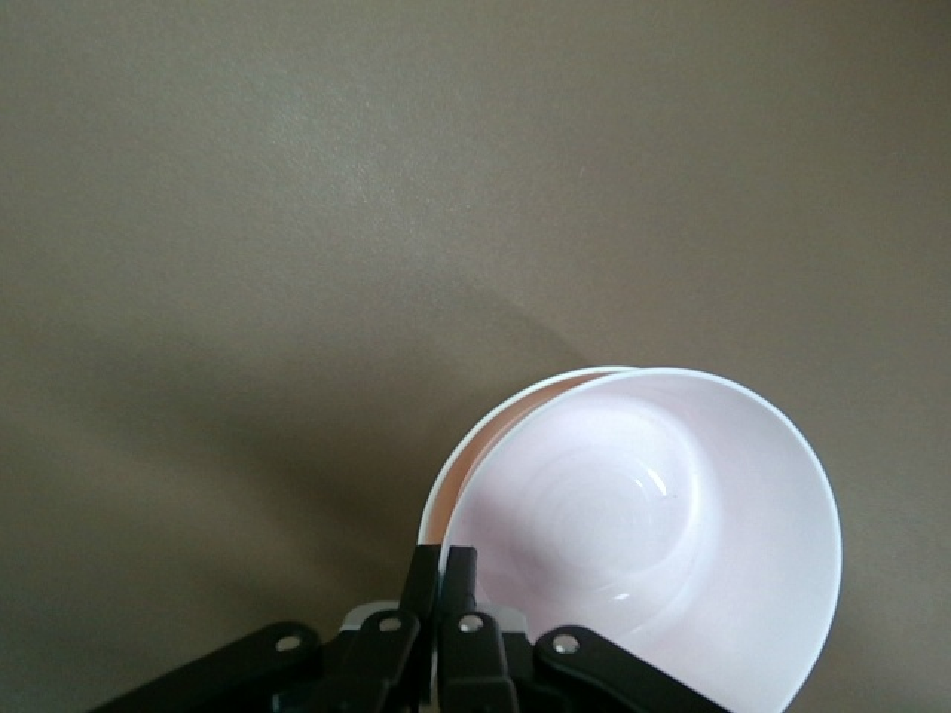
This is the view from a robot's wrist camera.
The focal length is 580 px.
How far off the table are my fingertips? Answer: 5.1 centimetres.
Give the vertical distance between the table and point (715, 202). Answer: 0.0 centimetres.
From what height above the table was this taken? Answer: 20.9 centimetres.
